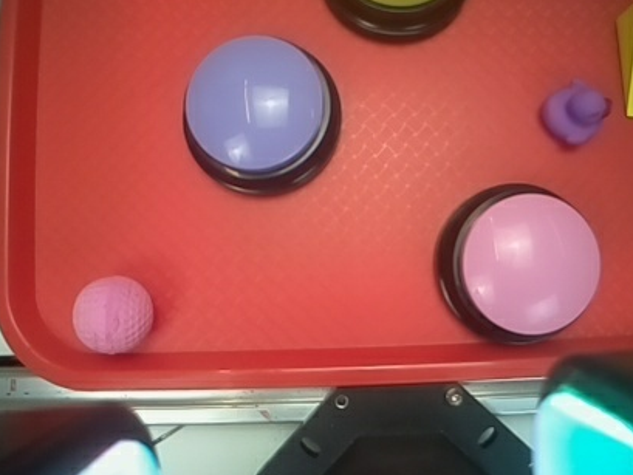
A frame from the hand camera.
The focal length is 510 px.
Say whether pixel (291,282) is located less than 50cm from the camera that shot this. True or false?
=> true
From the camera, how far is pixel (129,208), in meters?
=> That's 0.307m.
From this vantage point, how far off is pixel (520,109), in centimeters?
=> Roughly 29.4cm from the viewpoint.
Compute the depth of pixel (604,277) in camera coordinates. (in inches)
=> 11.1in.
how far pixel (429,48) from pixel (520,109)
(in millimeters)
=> Close to 65mm.
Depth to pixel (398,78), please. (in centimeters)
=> About 30.1cm.
